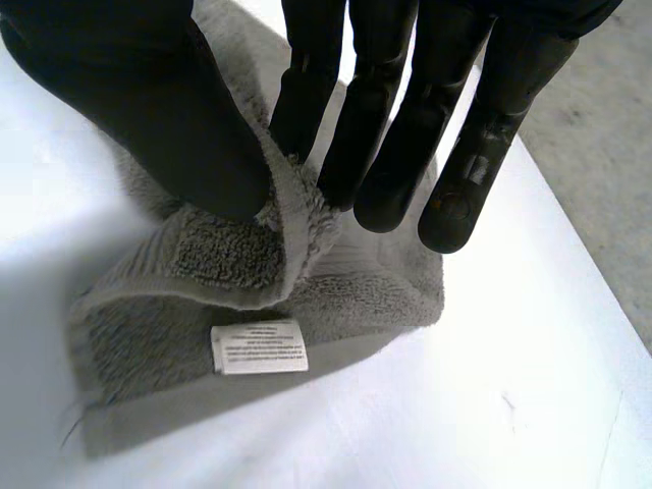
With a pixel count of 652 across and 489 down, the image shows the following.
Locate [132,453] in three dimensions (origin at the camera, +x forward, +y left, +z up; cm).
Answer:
(15.6, 7.4, -8.3)

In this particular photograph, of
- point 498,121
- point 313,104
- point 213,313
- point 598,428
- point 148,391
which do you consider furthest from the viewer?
point 598,428

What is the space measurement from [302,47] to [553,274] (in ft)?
1.479

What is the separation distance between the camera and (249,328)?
0.654 ft

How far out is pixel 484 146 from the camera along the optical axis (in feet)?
0.379

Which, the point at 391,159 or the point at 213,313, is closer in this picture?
the point at 391,159

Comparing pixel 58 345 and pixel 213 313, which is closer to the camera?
pixel 58 345

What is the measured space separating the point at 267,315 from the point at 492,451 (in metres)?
0.196

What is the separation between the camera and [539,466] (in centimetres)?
30.4

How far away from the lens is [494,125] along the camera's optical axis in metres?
0.115

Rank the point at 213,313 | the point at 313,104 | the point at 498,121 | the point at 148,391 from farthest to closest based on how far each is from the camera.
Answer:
1. the point at 213,313
2. the point at 148,391
3. the point at 313,104
4. the point at 498,121

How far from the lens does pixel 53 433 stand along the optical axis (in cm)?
14.4

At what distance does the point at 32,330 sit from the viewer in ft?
0.501

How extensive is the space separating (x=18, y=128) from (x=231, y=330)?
0.435 ft

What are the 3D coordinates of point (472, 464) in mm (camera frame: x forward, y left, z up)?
(263, -99, -147)

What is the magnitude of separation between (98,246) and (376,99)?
0.137 m

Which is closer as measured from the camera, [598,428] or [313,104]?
[313,104]

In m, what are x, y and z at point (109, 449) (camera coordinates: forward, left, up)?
(0.152, 0.081, -0.080)

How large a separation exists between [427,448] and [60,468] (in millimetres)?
194

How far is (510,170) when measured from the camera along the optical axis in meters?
0.525

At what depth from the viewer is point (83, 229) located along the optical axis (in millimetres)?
178

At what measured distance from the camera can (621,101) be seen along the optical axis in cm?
52.1

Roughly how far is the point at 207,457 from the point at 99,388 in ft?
0.176
